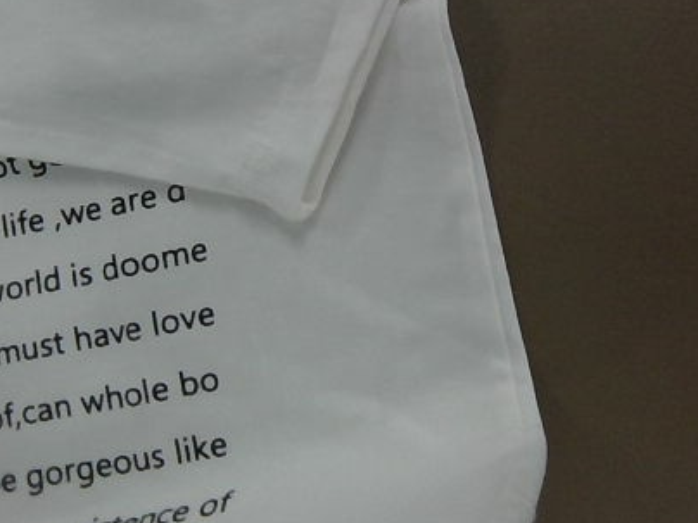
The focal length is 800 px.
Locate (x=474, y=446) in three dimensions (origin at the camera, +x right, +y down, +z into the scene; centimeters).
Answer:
(4.1, 6.1, 26.7)

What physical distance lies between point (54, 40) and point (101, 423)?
13.9 centimetres

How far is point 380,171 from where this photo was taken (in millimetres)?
273

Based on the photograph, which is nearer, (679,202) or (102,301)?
(679,202)

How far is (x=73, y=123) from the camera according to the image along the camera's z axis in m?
0.289

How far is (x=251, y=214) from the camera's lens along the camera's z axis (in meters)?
0.282

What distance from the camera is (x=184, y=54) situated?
28.1cm

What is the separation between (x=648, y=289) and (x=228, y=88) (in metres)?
0.157

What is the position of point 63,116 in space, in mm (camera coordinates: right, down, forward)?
(-103, -52, 289)

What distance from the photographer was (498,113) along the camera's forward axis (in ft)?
0.878

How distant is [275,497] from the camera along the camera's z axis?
0.279 m

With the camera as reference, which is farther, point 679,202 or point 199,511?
point 199,511

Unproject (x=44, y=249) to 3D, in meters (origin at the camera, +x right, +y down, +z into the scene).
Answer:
(-0.110, -0.005, 0.295)

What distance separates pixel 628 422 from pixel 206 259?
0.153 metres

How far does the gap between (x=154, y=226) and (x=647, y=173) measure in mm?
171

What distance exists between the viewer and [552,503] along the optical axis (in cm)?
26.5

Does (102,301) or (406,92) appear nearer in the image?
(406,92)

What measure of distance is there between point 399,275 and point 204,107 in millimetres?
90

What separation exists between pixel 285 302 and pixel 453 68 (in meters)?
0.099

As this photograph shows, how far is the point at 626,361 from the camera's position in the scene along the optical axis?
0.856ft

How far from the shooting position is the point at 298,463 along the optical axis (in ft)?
0.912
